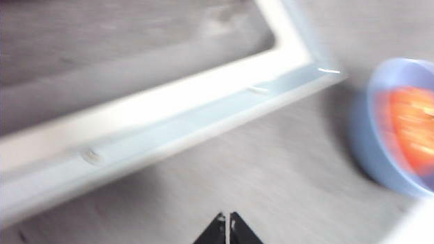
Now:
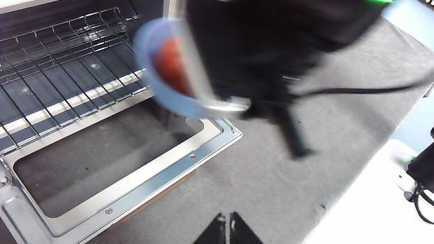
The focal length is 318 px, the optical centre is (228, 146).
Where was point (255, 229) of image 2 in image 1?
[315, 231]
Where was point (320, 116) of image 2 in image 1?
hidden
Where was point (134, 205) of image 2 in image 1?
[140, 157]
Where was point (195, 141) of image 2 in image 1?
[261, 67]
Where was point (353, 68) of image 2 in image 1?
out of view
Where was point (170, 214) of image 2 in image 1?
[193, 177]
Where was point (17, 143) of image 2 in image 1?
out of view
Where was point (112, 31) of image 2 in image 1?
out of view
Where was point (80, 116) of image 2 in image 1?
out of view
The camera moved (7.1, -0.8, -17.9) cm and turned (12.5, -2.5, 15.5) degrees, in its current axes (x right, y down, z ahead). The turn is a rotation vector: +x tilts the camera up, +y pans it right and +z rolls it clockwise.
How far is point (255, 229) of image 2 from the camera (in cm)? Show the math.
Same point in image 1: (315, 231)
Lens distortion: small
Without the rotation = (315, 231) rotated by (-12.5, 2.5, -15.5) degrees = (369, 280)
Parallax in x = 369 − 255 = 114 px
Pixels from centre = 369 − 228 = 141 px
Depth = (focal length × move right − pixels from centre × move ahead) ÷ parallax = (318 × 7.1 − 141 × (-17.9)) ÷ 114 = (2257.8 − (-2523.9)) ÷ 114 = 4781.7 ÷ 114 = 41.9 cm
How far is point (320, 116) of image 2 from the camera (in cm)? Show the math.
Same point in image 1: hidden, so can't triangulate
Depth ≈ 58.4 cm
